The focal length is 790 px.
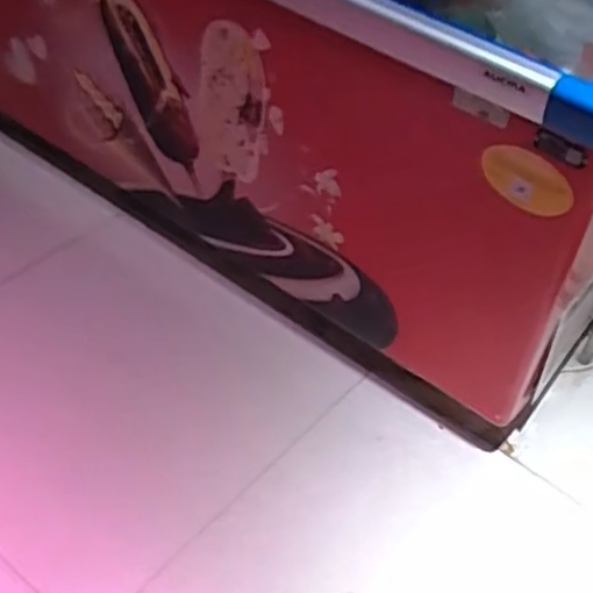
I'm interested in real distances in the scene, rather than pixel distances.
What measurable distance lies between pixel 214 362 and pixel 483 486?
644 mm

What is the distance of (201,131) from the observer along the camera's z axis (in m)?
1.610

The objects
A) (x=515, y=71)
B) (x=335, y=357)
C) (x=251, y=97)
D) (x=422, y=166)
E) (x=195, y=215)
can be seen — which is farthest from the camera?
(x=195, y=215)

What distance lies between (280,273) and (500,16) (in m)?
0.683

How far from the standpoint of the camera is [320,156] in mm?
1434

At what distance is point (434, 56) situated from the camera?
1122mm

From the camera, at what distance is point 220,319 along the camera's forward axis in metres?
1.824

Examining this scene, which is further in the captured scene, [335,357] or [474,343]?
[335,357]

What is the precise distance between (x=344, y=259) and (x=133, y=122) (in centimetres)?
60.2

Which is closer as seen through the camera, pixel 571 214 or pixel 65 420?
pixel 571 214

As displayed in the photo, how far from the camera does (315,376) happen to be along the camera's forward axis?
166.1 cm

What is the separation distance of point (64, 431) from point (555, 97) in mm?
1201

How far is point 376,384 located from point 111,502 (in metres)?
0.577

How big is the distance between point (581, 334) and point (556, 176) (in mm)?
652

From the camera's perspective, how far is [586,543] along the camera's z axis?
1483 millimetres

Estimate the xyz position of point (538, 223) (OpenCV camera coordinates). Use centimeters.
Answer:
(37.4, -11.1, 119.6)

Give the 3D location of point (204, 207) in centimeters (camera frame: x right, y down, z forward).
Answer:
(-20.4, -19.7, 180.2)

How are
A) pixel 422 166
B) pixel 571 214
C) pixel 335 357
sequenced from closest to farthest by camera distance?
pixel 571 214
pixel 422 166
pixel 335 357

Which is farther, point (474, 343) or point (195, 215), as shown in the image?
point (195, 215)

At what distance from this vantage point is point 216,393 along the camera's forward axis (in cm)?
171.1

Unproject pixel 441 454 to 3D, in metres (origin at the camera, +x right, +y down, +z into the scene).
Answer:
(0.295, 0.321, 1.579)

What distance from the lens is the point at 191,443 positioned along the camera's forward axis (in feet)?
5.387

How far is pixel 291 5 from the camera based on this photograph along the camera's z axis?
4.352 feet
